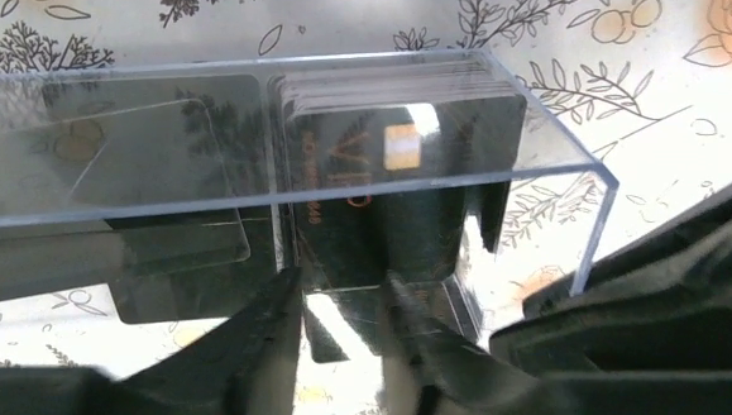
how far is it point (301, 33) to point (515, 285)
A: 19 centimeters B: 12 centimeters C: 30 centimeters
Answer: B
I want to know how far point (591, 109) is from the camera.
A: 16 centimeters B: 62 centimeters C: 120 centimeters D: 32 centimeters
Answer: A
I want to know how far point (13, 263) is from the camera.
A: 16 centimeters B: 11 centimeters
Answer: A
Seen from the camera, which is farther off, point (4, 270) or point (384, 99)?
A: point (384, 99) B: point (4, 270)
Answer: B
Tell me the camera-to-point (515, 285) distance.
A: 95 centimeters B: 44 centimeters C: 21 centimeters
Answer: C
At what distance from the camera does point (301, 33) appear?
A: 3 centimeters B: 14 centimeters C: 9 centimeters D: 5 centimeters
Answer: B
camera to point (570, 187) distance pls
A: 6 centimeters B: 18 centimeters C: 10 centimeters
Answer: B
